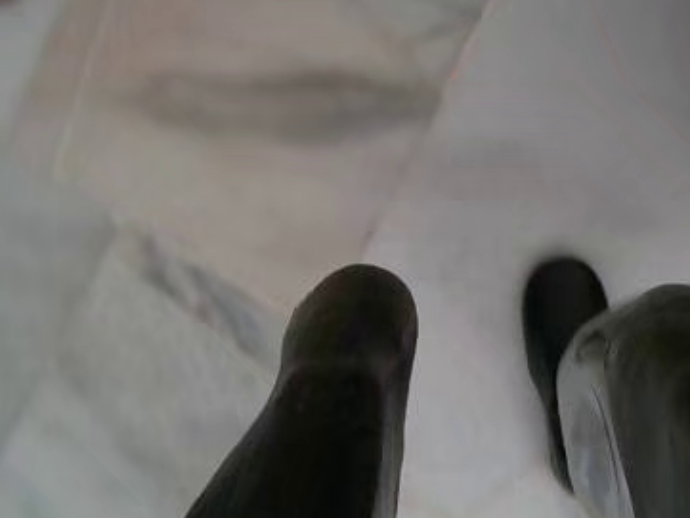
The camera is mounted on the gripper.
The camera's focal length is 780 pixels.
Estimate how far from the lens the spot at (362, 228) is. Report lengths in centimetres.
64.8
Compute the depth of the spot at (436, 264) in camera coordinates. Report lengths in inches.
25.0
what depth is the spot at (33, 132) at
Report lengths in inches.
27.6
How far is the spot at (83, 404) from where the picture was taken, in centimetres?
70.4
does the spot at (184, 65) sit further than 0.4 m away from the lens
yes
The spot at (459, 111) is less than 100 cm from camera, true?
yes
